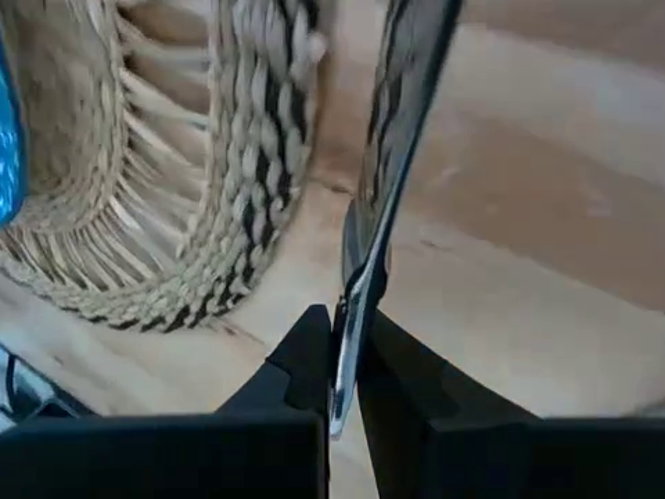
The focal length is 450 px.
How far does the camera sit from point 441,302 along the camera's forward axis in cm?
11.9

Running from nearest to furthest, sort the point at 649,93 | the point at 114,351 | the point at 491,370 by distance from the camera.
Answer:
the point at 649,93 → the point at 491,370 → the point at 114,351

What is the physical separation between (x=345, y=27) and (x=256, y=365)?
139mm

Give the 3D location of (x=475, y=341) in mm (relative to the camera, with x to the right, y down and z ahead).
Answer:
(38, 25, 121)

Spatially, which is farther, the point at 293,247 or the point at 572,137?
the point at 293,247

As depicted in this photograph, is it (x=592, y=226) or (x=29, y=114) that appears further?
(x=29, y=114)

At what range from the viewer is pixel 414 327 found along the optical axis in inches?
5.06

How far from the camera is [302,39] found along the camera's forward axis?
94 mm

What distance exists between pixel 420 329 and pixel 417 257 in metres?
0.03

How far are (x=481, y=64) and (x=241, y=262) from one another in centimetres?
9.6

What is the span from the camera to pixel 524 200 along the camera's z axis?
0.304 feet

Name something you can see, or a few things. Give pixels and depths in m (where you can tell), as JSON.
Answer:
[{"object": "table", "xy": [586, 208], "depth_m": 0.088}, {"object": "woven mat", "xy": [214, 167], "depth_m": 0.125}, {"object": "thin silver knife", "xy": [399, 126]}]

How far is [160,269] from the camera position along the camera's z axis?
175mm

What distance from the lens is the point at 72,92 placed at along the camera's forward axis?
0.451 ft

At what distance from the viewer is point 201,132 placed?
121 mm

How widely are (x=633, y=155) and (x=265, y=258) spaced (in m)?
0.10

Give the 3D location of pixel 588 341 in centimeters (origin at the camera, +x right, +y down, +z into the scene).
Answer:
(5.8, 2.1, 10.4)

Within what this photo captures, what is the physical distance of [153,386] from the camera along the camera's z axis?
0.26 m
